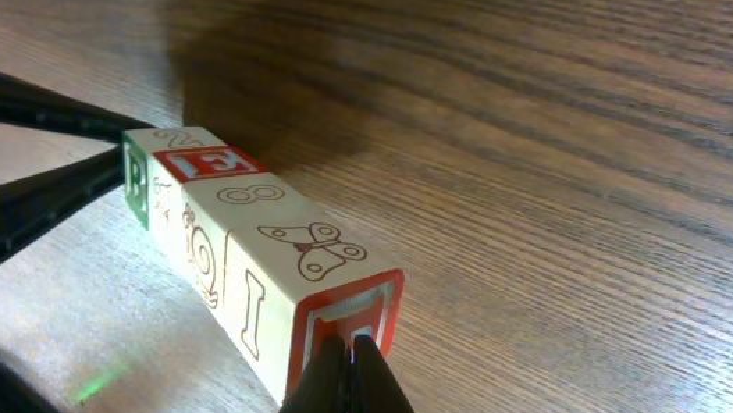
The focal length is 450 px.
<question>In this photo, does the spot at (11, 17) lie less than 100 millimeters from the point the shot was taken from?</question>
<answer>nope</answer>
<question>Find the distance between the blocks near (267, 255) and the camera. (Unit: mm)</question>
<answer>about 98 millimeters</answer>
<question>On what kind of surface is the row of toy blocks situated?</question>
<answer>The row of toy blocks is situated on or just above a wooden surface with visible grain.</answer>
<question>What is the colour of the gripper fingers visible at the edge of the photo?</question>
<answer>Black.</answer>
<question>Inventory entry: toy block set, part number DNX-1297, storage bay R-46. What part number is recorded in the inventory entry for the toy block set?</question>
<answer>The recorded part number is DNX-1297.</answer>
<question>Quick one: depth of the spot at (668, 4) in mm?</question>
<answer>about 104 millimeters</answer>
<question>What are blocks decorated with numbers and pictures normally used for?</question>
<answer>They are normally used by children for stacking, play and early learning.</answer>
